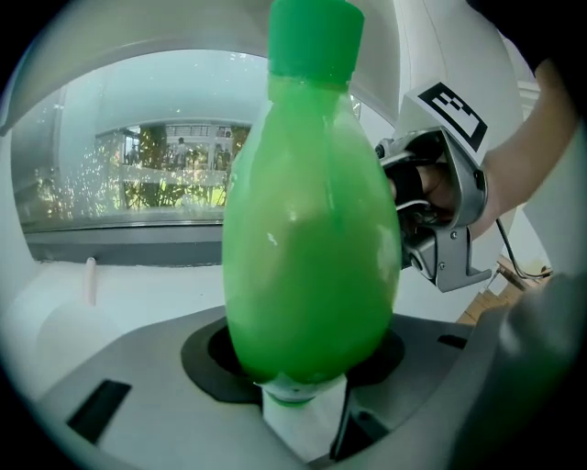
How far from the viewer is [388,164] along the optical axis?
7.4 cm

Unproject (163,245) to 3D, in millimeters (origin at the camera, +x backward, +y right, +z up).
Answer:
(-195, -232, -20)

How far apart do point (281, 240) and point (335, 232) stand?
18mm

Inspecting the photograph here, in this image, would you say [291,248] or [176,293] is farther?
[176,293]

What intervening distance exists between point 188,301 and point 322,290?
0.219 m

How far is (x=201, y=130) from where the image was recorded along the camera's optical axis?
310mm

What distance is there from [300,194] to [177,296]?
0.793ft

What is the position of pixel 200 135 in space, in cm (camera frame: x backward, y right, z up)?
(-31.5, -27.5, 29.5)

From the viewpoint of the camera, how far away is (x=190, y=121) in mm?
283

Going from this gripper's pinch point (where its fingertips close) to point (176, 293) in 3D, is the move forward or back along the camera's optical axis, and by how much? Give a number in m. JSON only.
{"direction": "forward", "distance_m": 0.059}

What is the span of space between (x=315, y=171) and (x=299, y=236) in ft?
0.076

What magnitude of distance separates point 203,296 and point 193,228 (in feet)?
0.496

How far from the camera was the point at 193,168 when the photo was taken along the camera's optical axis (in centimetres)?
35.0

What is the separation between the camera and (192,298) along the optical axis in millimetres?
170

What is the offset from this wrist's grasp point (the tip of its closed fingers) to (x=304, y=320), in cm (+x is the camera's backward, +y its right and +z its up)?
(6.5, -0.4, 2.2)

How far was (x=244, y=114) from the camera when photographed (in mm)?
330

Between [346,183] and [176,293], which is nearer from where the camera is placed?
[346,183]

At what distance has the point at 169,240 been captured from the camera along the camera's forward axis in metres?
0.202

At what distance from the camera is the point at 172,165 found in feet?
1.046

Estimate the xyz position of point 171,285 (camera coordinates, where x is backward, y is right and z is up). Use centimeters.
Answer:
(-17.8, -19.9, -8.4)

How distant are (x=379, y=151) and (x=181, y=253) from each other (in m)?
0.330

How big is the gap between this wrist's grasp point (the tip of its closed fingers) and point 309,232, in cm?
8.5

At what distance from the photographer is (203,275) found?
213 mm

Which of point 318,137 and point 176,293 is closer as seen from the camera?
point 318,137
